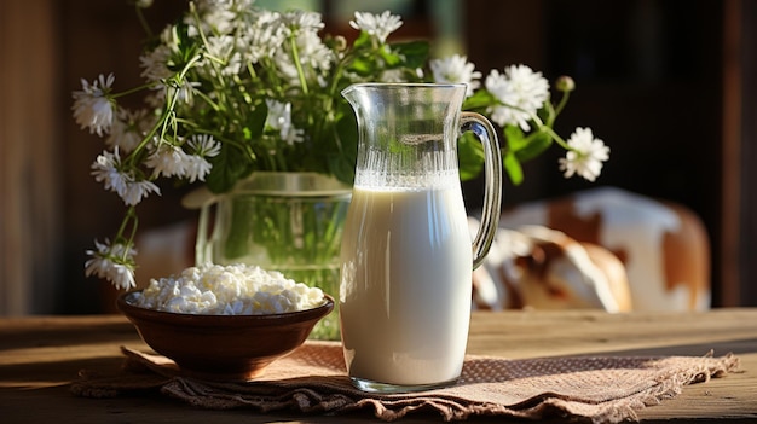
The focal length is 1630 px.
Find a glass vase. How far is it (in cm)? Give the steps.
Position in the image: (281, 231)
Edge pixels: (206, 202), (339, 254)
Span in the image = sqrt((339 - 206)^2 + (254 - 202)^2) = 143 px
Actual span ≈ 13.5 cm
Depth = focal length * actual span / span in the image = 1630 * 13.5 / 143 = 153.9 cm
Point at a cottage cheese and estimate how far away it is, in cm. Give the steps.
Position in the image: (229, 291)
Edge pixels: (137, 294), (321, 291)
Span in the image = sqrt((321 - 137)^2 + (294 - 291)^2) = 184 px
Actual span ≈ 15.1 cm
Depth = focal length * actual span / span in the image = 1630 * 15.1 / 184 = 133.8 cm
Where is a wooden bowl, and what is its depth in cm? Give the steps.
Position in the image: (223, 337)
Edge pixels: (140, 335), (302, 340)
Span in the image = sqrt((302 - 140)^2 + (340 - 335)^2) = 162 px
Actual span ≈ 13.1 cm
Depth = focal length * actual span / span in the image = 1630 * 13.1 / 162 = 131.8 cm
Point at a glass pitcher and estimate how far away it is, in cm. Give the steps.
Position in the image: (411, 236)
Edge pixels: (402, 390), (421, 83)
Span in the image = sqrt((421 - 402)^2 + (390 - 83)^2) = 308 px
Actual span ≈ 24.9 cm
Depth = focal length * actual span / span in the image = 1630 * 24.9 / 308 = 131.8 cm
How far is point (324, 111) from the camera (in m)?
1.532
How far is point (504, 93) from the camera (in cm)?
151.7
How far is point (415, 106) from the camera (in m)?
1.315
